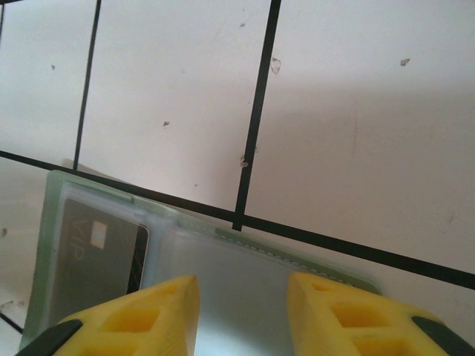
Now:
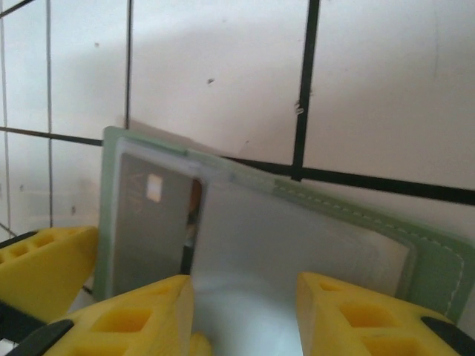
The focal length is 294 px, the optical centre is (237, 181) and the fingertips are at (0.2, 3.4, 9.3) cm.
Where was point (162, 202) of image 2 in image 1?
[105, 249]
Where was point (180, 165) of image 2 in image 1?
[125, 212]
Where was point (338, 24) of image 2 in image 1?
[282, 92]
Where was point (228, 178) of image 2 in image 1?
[174, 226]
